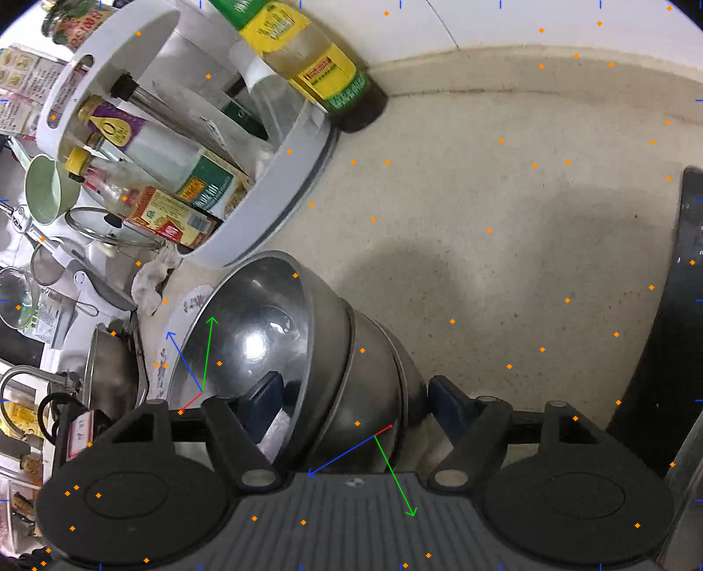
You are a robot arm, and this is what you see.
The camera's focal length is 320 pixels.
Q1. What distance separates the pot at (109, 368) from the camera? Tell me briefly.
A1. I'd estimate 536 mm.

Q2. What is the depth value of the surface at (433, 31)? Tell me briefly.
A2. Its depth is about 221 mm.

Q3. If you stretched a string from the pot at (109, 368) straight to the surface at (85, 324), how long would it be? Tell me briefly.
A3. My estimate is 373 mm.

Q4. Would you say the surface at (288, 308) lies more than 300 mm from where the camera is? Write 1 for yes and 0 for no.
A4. 0

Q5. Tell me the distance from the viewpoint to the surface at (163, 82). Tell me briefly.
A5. 263 mm.

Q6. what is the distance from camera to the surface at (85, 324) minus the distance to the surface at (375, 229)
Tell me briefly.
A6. 491 mm behind.

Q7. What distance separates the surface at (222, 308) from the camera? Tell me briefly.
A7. It's roughly 177 mm from the lens.

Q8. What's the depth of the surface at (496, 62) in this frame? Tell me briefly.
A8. Approximately 205 mm.

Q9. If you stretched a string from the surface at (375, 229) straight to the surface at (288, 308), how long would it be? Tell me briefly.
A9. Best guess: 113 mm.

